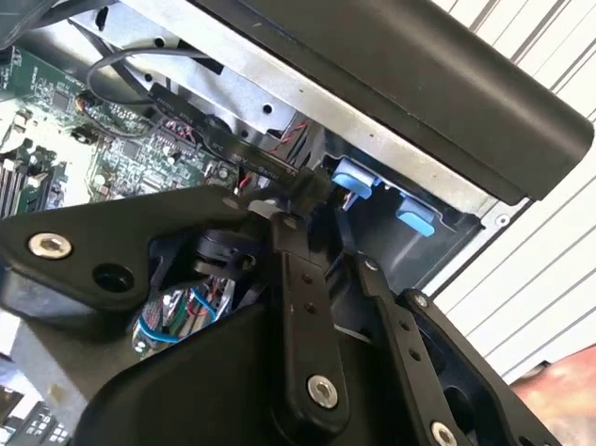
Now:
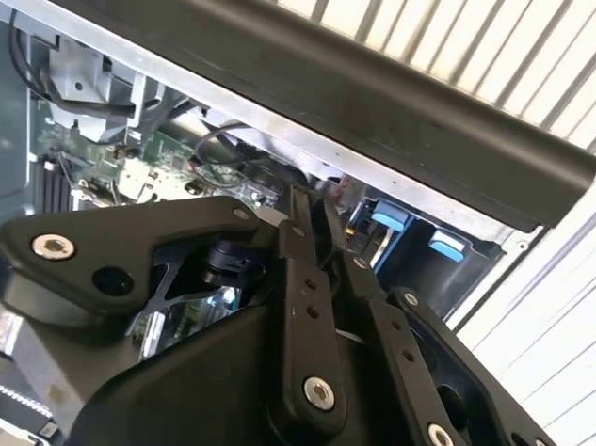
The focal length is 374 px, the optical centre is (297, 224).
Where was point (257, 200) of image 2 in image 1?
[170, 156]
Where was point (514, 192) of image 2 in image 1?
[508, 157]
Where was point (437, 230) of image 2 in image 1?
[405, 198]
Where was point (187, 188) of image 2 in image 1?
[76, 135]
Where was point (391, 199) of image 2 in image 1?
[357, 158]
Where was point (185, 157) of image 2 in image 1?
[72, 93]
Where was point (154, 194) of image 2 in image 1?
[28, 140]
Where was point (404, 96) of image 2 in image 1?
[400, 19]
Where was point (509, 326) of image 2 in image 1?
hidden
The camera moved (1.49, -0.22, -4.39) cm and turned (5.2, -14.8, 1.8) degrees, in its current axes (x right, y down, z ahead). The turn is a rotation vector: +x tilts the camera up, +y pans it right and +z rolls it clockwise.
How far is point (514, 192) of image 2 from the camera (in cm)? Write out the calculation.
Match in image 1: (508, 157)
Lens distortion: small
Without the rotation = (508, 157) rotated by (-5.2, 14.8, -1.8) degrees = (654, 172)
Disparity in x = 654 - 514 = 140 px
Pixels from centre = 654 - 297 = 357 px
Depth = (focal length · move right - pixels from centre · move ahead) / disparity = (374 · 1.49 - 357 · (-4.39)) / 140 = (557.26 - (-1567.23)) / 140 = 2124.49 / 140 = 15.2 cm
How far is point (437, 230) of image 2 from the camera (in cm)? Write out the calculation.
Match in image 1: (405, 198)
Lens distortion: small
Without the rotation = (405, 198) rotated by (-5.2, 14.8, -1.8) degrees = (520, 226)
Disparity in x = 520 - 437 = 83 px
Pixels from centre = 520 - 297 = 223 px
Depth = (focal length · move right - pixels from centre · move ahead) / disparity = (374 · 1.49 - 223 · (-4.39)) / 83 = (557.26 - (-978.97)) / 83 = 1536.23 / 83 = 18.5 cm
